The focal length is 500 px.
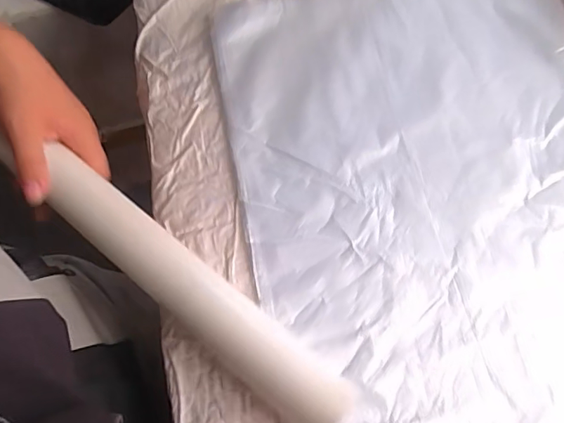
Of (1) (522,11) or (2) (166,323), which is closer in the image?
(2) (166,323)

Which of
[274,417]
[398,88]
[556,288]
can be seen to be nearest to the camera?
[274,417]

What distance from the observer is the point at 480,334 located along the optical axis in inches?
13.50

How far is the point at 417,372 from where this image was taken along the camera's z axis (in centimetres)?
33.4

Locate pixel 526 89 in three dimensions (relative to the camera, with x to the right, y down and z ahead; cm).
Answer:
(19.7, -9.9, 40.5)

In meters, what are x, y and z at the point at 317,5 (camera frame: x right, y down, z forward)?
(0.031, -0.180, 0.427)

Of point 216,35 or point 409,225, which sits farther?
point 216,35

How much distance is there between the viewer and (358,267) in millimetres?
353

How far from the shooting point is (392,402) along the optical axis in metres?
0.327

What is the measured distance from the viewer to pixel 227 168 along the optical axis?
0.377 metres

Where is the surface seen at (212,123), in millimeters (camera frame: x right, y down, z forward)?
(-56, -70, 391)

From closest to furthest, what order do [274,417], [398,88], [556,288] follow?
[274,417], [556,288], [398,88]

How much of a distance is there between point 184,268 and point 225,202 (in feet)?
0.209

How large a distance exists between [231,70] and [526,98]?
238 millimetres

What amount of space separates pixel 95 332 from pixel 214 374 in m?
0.101

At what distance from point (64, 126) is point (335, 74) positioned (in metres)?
0.214

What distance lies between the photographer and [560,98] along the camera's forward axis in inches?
15.87

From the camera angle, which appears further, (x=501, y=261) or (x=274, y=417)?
(x=501, y=261)

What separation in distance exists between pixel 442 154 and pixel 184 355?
0.242 m

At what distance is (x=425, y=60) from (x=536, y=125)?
10.0cm

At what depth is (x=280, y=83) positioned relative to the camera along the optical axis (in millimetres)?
396

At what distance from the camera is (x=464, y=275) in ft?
1.167

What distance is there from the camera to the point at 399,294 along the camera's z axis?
1.142 feet
